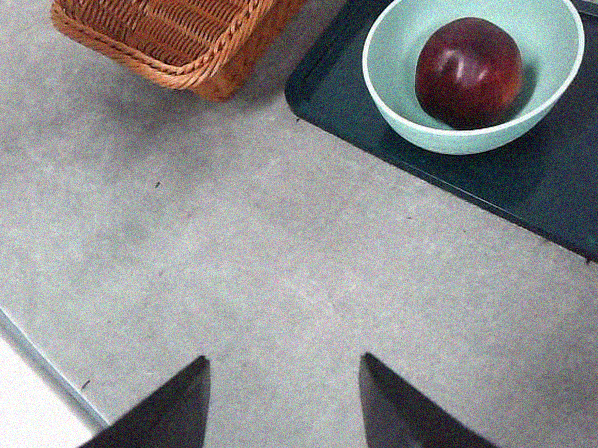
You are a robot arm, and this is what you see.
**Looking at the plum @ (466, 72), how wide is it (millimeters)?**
63 mm

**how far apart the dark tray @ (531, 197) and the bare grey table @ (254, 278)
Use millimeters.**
182 mm

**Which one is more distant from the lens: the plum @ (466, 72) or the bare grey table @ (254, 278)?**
the bare grey table

